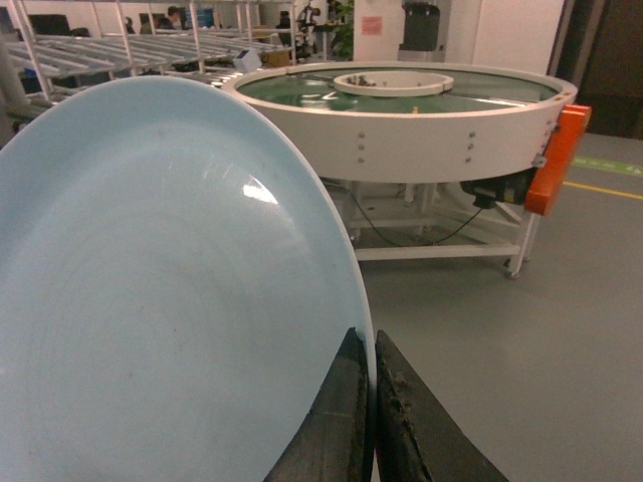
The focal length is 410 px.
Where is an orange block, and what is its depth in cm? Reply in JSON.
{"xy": [575, 115], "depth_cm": 151.9}
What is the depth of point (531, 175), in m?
1.608
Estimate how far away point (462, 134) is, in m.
1.367
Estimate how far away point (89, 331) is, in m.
0.144
